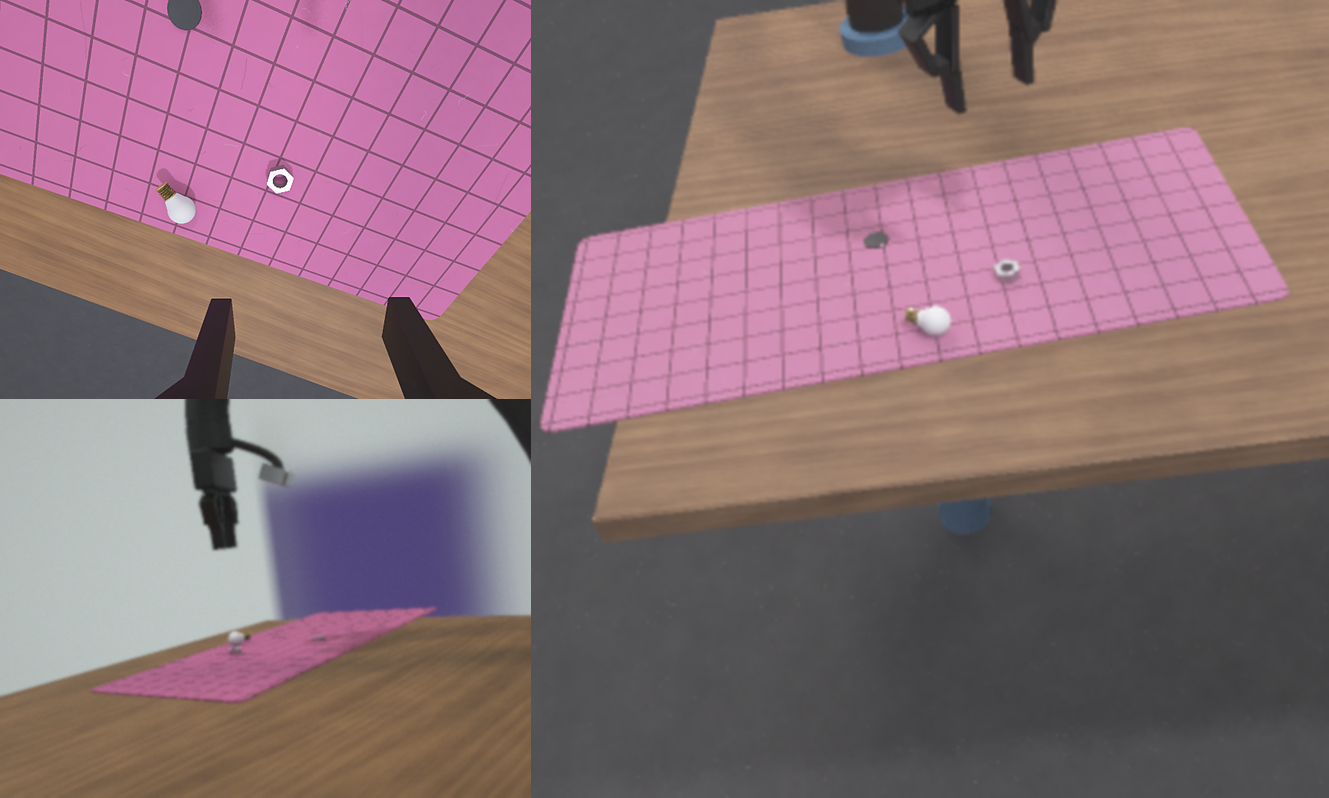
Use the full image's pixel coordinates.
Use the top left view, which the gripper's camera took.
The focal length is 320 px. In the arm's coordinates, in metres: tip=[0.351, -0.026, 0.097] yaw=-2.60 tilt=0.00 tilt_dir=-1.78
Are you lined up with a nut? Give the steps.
Nut: at (280, 186)
Going straight down, the gripper lands at: (289, 165)
Error right in the picture: about -0.008 m
Error up in the picture: about -0.016 m
Picture right, in the arm's axes = (cos(yaw), sin(yaw)) = (cos(-2.60), sin(-2.60)) = (-0.857, -0.516)
Picture up, in the arm's axes = (-sin(yaw), cos(yaw)) = (0.516, -0.857)
Move = error right * picture right + error up * picture up = -0.008 * (-0.857, -0.516) + (-0.016) * (0.516, -0.857) = (-0.001, 0.018) m
New position = tip + move = (0.351, -0.026) + (-0.001, 0.018) = (0.350, -0.008) m
Distance to move = sqrt((-0.001)^2 + 0.018^2) = 0.018 m
Lined up (within 0.02 m)? 0.018 < 0.02, so yes
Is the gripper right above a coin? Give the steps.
Coin: at (184, 13)
Going straight down, the gripper lands at: (289, 165)
Error right in the picture: about -0.070 m
Error up in the picture: about 0.111 m
Picture right, in the arm's axes = (cos(yaw), sin(yaw)) = (cos(-2.60), sin(-2.60)) = (-0.857, -0.516)
Picture up, in the arm's axes = (-sin(yaw), cos(yaw)) = (0.516, -0.857)
Move = error right * picture right + error up * picture up = -0.070 * (-0.857, -0.516) + 0.111 * (0.516, -0.857) = (0.117, -0.059) m
New position = tip + move = (0.351, -0.026) + (0.117, -0.059) = (0.468, -0.085) m
Distance to move = sqrt(0.117^2 + (-0.059)^2) = 0.131 m
Lined up (within 0.02 m)? 0.131 >= 0.02, so no
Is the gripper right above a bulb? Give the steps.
Bulb: at (177, 204)
Going straight down, the gripper lands at: (289, 165)
Error right in the picture: about -0.091 m
Error up in the picture: about -0.023 m
Picture right, in the arm's axes = (cos(yaw), sin(yaw)) = (cos(-2.60), sin(-2.60)) = (-0.857, -0.516)
Picture up, in the arm's axes = (-sin(yaw), cos(yaw)) = (0.516, -0.857)
Move = error right * picture right + error up * picture up = -0.091 * (-0.857, -0.516) + (-0.023) * (0.516, -0.857) = (0.066, 0.067) m
New position = tip + move = (0.351, -0.026) + (0.066, 0.067) = (0.417, 0.041) m
Distance to move = sqrt(0.066^2 + 0.067^2) = 0.094 m
Lined up (within 0.02 m)? 0.094 >= 0.02, so no
